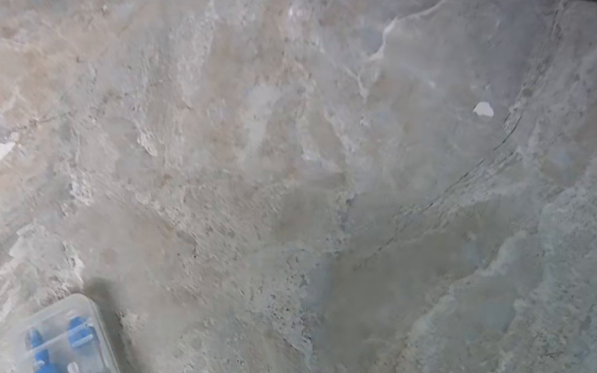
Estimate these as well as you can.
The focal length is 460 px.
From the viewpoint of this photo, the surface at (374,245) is 23 cm away.
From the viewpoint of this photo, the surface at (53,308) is 18 cm away.
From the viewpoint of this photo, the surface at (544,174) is 25 cm away.
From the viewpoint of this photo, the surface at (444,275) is 23 cm away.
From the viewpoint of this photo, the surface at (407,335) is 22 cm away.
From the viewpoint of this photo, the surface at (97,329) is 18 cm away.
